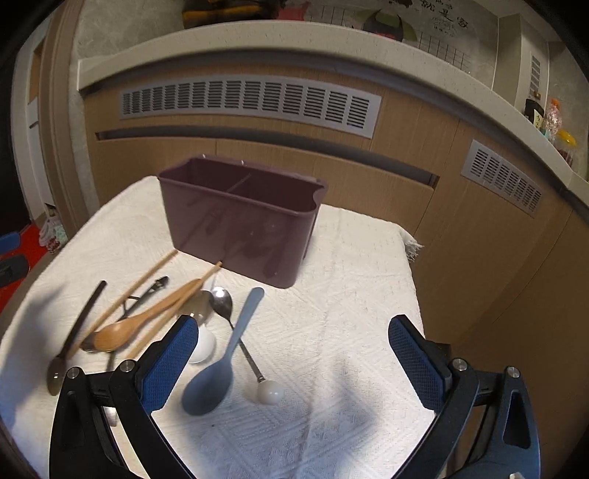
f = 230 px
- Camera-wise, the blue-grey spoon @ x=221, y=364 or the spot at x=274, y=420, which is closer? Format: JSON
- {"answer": "spot at x=274, y=420"}
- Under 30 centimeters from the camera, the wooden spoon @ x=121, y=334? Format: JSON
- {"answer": true}
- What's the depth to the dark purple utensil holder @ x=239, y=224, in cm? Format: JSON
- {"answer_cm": 22.0}
